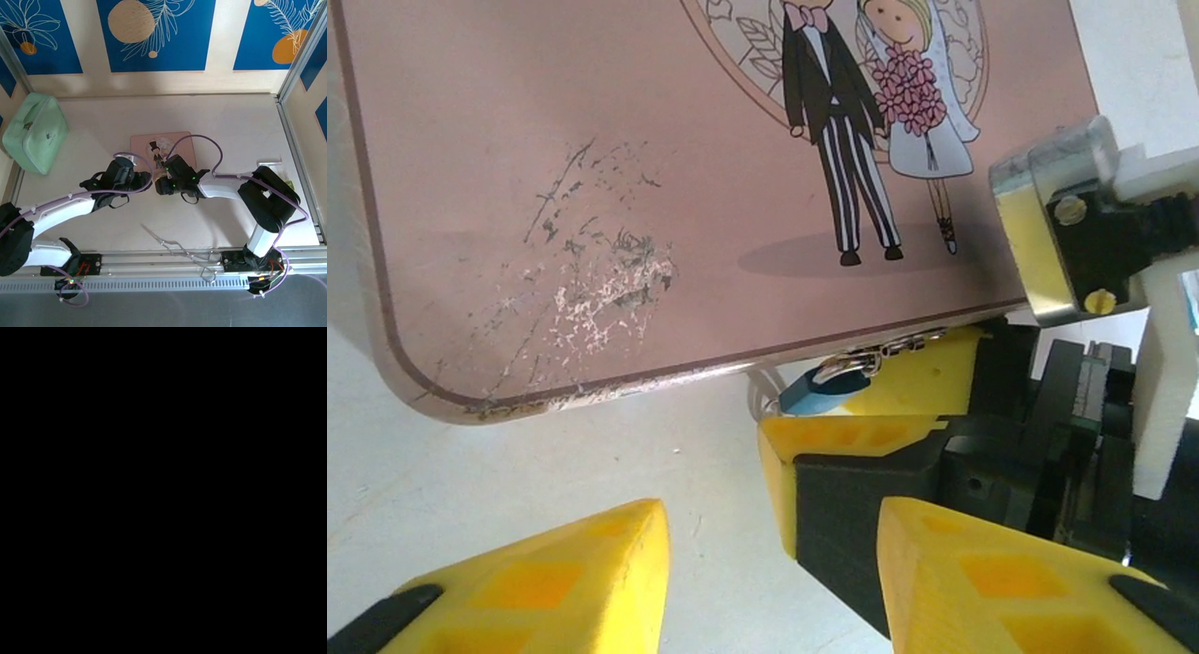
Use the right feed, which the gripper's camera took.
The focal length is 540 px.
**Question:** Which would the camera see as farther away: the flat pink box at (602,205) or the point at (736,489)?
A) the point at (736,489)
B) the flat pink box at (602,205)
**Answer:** A)

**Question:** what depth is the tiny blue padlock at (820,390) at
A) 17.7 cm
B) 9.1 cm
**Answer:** A)

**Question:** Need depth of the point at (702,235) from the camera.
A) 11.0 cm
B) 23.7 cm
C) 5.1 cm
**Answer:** A)

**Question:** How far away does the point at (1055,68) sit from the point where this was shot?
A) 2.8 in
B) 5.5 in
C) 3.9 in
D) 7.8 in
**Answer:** D)

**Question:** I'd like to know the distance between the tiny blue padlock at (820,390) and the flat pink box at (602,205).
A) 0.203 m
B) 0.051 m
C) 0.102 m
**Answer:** C)

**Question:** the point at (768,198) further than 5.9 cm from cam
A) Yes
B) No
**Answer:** A)

